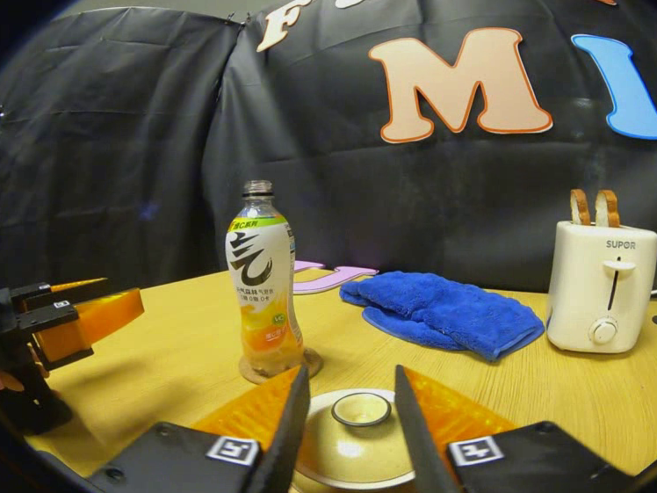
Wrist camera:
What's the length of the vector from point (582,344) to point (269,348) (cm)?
It's about 37.1 cm.
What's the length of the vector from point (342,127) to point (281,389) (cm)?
It's about 73.8 cm.
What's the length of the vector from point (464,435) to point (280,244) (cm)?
It's about 21.8 cm.
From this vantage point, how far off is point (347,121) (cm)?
The camera is 68.8 cm from point (347,121).
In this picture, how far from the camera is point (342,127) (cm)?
I'd estimate 70.3 cm.
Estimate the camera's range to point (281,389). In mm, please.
The camera is 117 mm from point (281,389).
